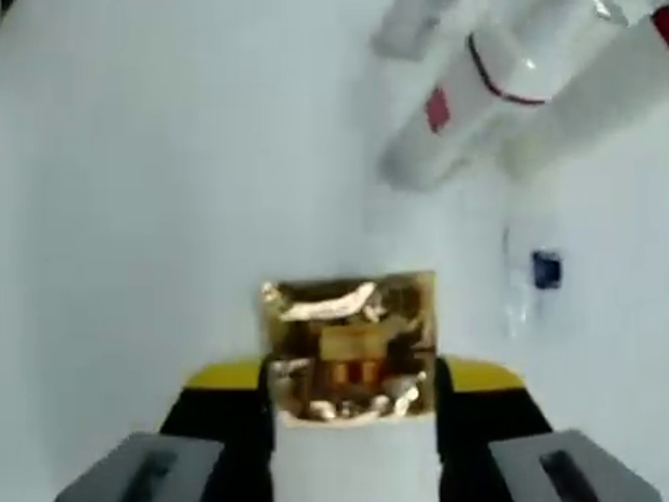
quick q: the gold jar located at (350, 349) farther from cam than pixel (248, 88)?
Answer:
No
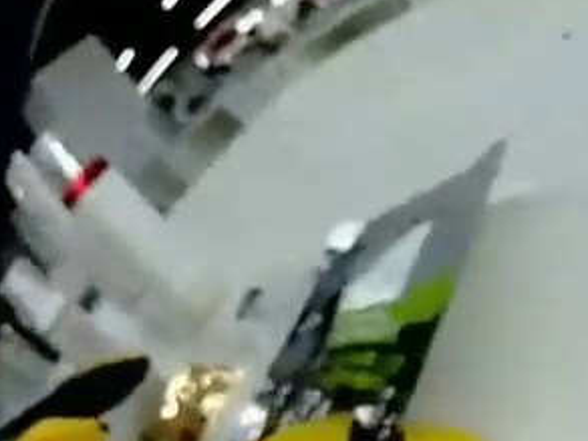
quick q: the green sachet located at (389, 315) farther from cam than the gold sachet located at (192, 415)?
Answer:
No
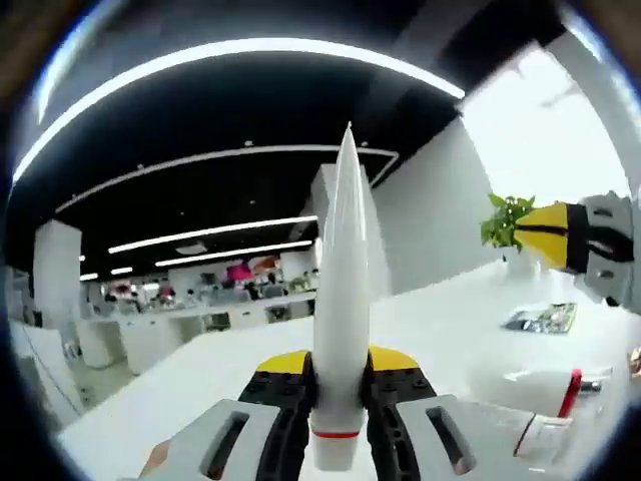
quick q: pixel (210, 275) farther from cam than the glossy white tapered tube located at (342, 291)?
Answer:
Yes
